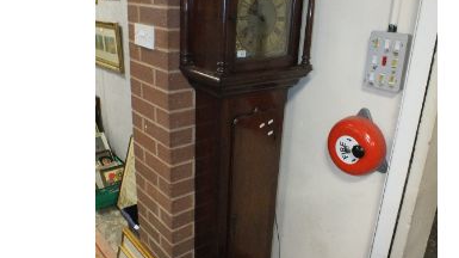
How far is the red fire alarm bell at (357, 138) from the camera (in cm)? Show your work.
Edges: (361, 108), (361, 176)
Actual size ≈ 25.2 cm
Apparent size = 176 − 108 = 68 px
Focal length ≈ 350 px
Depth = focal length × actual size / apparent size = 350 × 25.2 / 68 = 129.7 cm
